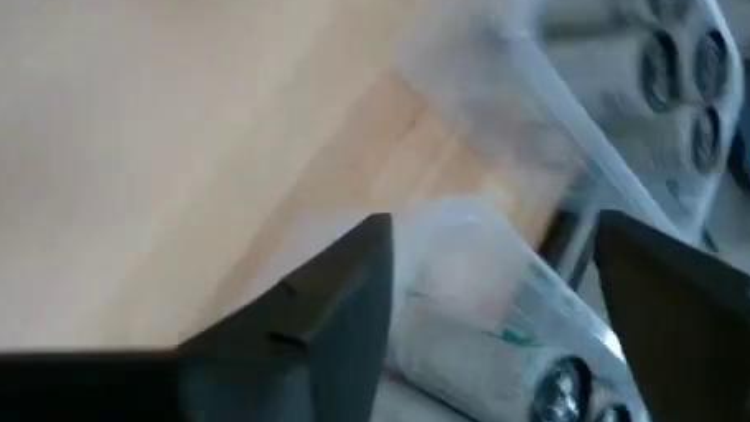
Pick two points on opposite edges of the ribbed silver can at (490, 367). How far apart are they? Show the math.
True size ≈ 4.9 cm
Opposite edges: (472, 417), (503, 332)
Size in the image = √((503 − 472)² + (417 − 332)²) = 90 px
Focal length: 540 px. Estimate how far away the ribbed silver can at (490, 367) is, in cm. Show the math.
Distance from the camera = focal length × true size / size in the image = 540 × 4.9 / 90 = 29.4 cm
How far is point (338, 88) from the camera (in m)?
0.371
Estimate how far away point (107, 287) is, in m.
0.283
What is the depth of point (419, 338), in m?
0.343
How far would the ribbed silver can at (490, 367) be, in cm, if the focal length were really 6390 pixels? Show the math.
Distance from the camera = focal length × true size / size in the image = 6390 × 4.9 / 90 = 347.9 cm
